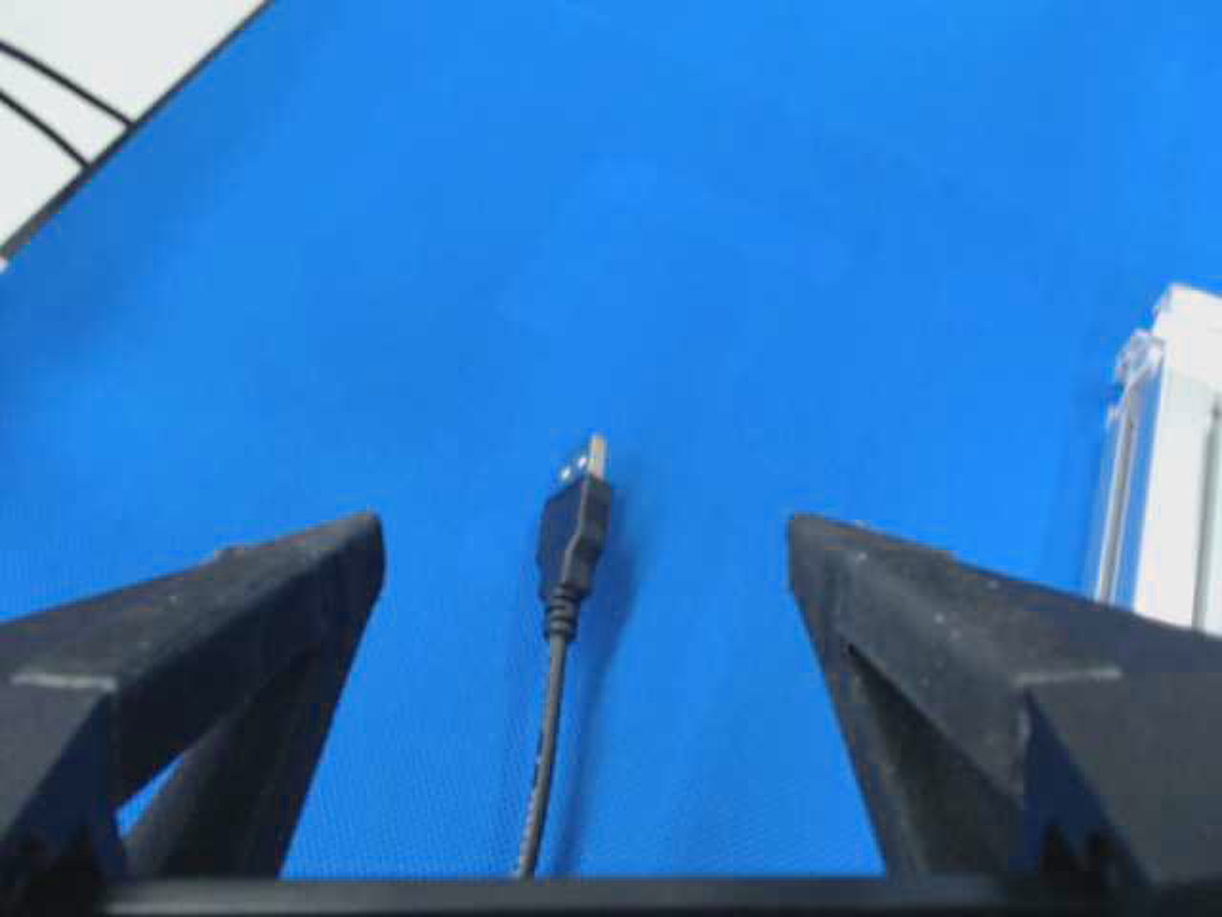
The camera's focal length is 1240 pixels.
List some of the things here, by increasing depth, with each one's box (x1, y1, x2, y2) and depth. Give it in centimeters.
1. white plastic box: [1086, 285, 1222, 634]; 24.9 cm
2. black USB cable: [516, 434, 613, 879]; 25.1 cm

